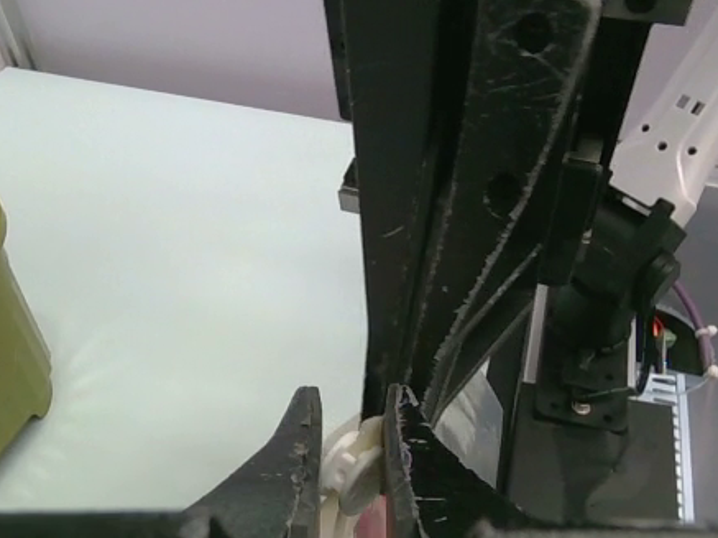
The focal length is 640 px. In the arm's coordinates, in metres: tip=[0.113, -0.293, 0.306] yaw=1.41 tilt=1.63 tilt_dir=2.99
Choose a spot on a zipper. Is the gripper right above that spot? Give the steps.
Zipper: pixel (350, 464)
Where the gripper would land: (357, 415)
Error right in the picture ≈ -0.001 m
Error up in the picture ≈ -0.013 m
Picture right, in the arm's axes = (cos(yaw), sin(yaw)) = (cos(1.41), sin(1.41)) = (0.160, 0.987)
Picture up, in the arm's axes = (-sin(yaw), cos(yaw)) = (-0.987, 0.160)
Move = error right × picture right + error up × picture up = -0.001 × (0.160, 0.987) + (-0.013) × (-0.987, 0.160) = (0.013, -0.003) m
Goal = tip + move = (0.113, -0.293) + (0.013, -0.003) = (0.126, -0.296) m
Distance to move = √(0.013² + (-0.003)²) = 0.013 m
Lined up (within 0.02 m)? 0.013 < 0.02, so yes
